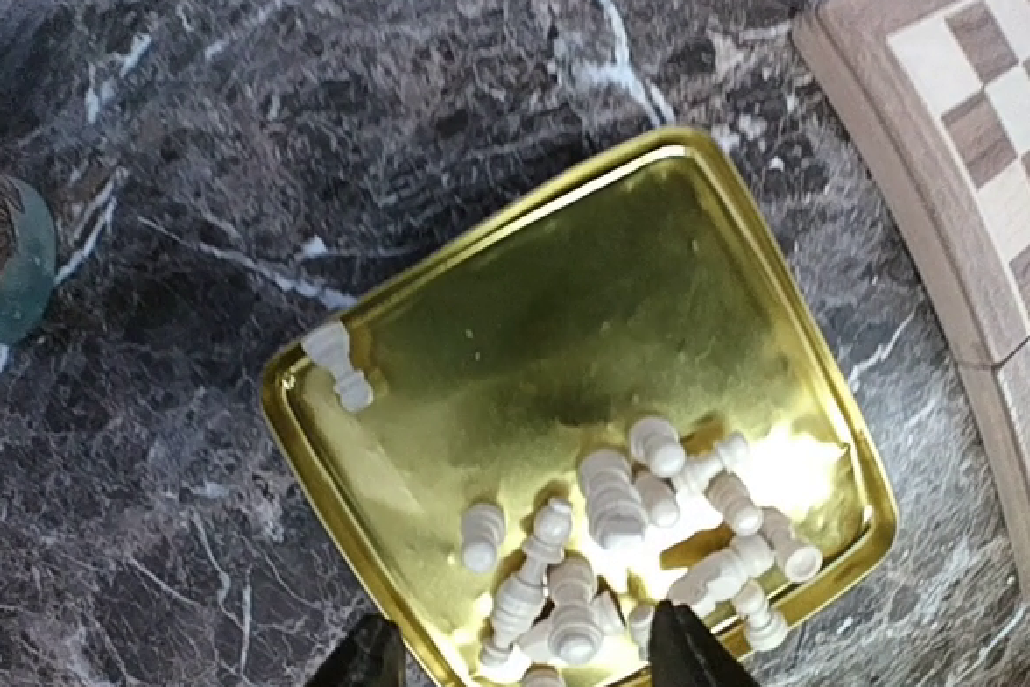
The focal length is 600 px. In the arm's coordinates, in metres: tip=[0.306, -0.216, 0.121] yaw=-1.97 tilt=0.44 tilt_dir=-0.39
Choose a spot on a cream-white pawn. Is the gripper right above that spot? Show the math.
Cream-white pawn: at (484, 519)
Going straight down, the gripper lands at: (527, 487)
Offset right in the picture ≈ -0.014 m
Offset up in the picture ≈ -0.010 m
Picture right, in the arm's axes = (cos(yaw), sin(yaw)) = (cos(-1.97), sin(-1.97)) = (-0.389, -0.921)
Picture up, in the arm's axes = (-sin(yaw), cos(yaw)) = (0.921, -0.389)
Move = offset right · picture right + offset up · picture up = -0.014 · (-0.389, -0.921) + (-0.010) · (0.921, -0.389) = (-0.004, 0.017) m
Target = tip + move = (0.306, -0.216) + (-0.004, 0.017) = (0.302, -0.199) m
Length of the move = √((-0.004)² + 0.017²) = 0.017 m
Lined up (within 0.02 m)? 0.017 < 0.02, so yes
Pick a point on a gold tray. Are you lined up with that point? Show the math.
Gold tray: at (624, 295)
Going straight down, the gripper lands at: (527, 487)
Offset right in the picture ≈ 0.033 m
Offset up in the picture ≈ 0.063 m
Picture right, in the arm's axes = (cos(yaw), sin(yaw)) = (cos(-1.97), sin(-1.97)) = (-0.389, -0.921)
Picture up, in the arm's axes = (-sin(yaw), cos(yaw)) = (0.921, -0.389)
Move = offset right · picture right + offset up · picture up = 0.033 · (-0.389, -0.921) + 0.063 · (0.921, -0.389) = (0.045, -0.055) m
Target = tip + move = (0.306, -0.216) + (0.045, -0.055) = (0.351, -0.271) m
Length of the move = √(0.045² + (-0.055)²) = 0.071 m
Lined up (within 0.02 m)? 0.071 ≥ 0.02, so no
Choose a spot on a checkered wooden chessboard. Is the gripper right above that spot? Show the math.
Checkered wooden chessboard: at (952, 62)
Going straight down, the gripper lands at: (527, 487)
Offset right in the picture ≈ 0.160 m
Offset up in the picture ≈ 0.147 m
Picture right, in the arm's axes = (cos(yaw), sin(yaw)) = (cos(-1.97), sin(-1.97)) = (-0.389, -0.921)
Picture up, in the arm's axes = (-sin(yaw), cos(yaw)) = (0.921, -0.389)
Move = offset right · picture right + offset up · picture up = 0.160 · (-0.389, -0.921) + 0.147 · (0.921, -0.389) = (0.073, -0.205) m
Target = tip + move = (0.306, -0.216) + (0.073, -0.205) = (0.379, -0.421) m
Length of the move = √(0.073² + (-0.205)²) = 0.218 m
Lined up (within 0.02 m)? 0.218 ≥ 0.02, so no
